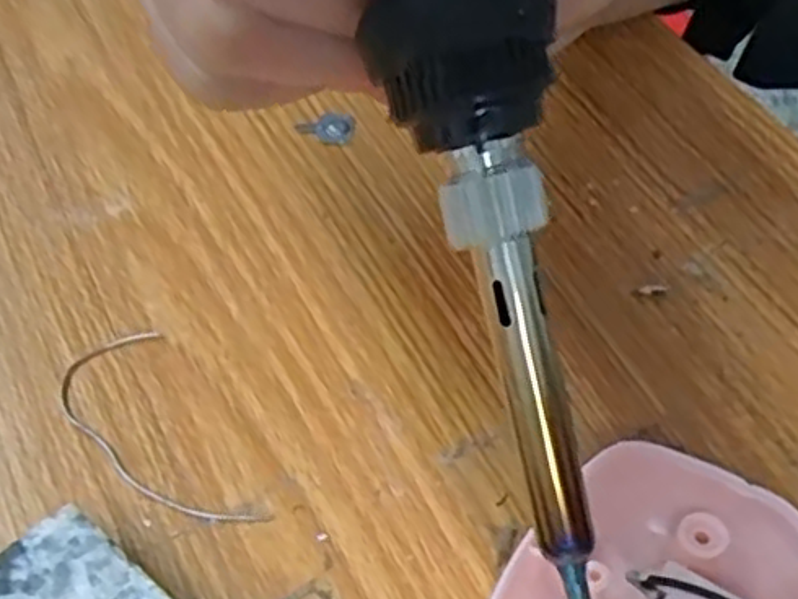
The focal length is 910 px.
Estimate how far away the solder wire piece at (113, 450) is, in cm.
16.7
